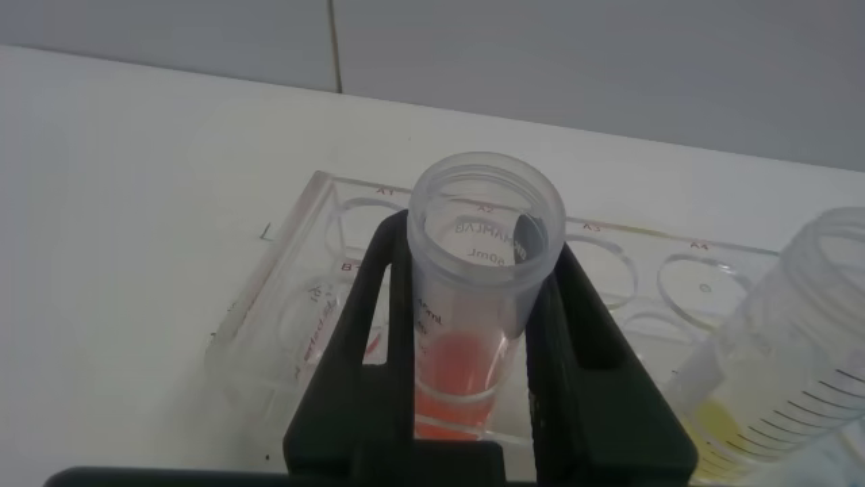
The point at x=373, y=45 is 41mm above the table.
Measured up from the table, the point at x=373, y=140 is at 0mm.
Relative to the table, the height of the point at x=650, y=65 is 52mm.
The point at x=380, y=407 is 104mm above the table.
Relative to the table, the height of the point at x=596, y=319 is 101mm.
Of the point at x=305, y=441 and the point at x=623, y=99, the point at x=305, y=441 is higher.
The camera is 174mm above the table.
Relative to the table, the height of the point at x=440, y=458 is 109mm.
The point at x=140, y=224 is 0mm above the table.
